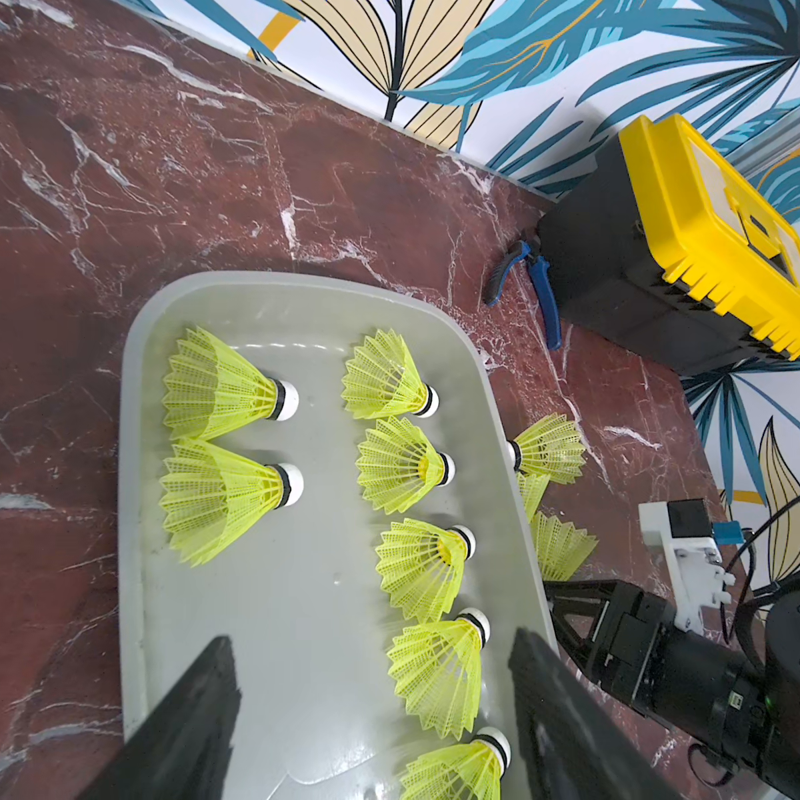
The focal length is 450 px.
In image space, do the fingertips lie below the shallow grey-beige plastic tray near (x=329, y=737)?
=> No.
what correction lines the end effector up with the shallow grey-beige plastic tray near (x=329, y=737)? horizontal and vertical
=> 1.1 inches to the left, 8.1 inches down.
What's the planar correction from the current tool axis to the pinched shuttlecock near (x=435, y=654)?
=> 1.6 inches to the right, 7.5 inches down.
